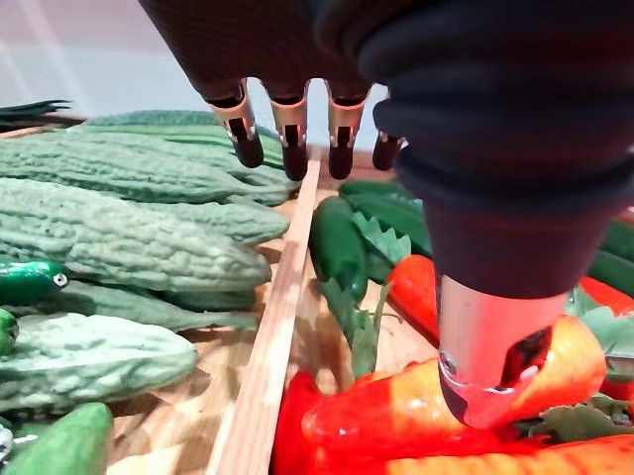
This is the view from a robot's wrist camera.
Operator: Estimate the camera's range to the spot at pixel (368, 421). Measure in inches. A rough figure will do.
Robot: 5
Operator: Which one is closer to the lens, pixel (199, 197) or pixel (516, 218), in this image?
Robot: pixel (516, 218)
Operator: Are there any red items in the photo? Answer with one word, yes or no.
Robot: Yes
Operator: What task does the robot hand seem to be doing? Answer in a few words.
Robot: Reaching for a vegetable
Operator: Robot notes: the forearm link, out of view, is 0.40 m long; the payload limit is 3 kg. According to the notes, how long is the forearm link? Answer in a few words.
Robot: 0.40 m
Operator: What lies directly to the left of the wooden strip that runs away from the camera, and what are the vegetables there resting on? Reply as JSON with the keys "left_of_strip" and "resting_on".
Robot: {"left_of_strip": "bumpy pale green gourds", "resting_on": "wooden surface"}
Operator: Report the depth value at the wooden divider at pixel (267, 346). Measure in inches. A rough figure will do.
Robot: 6
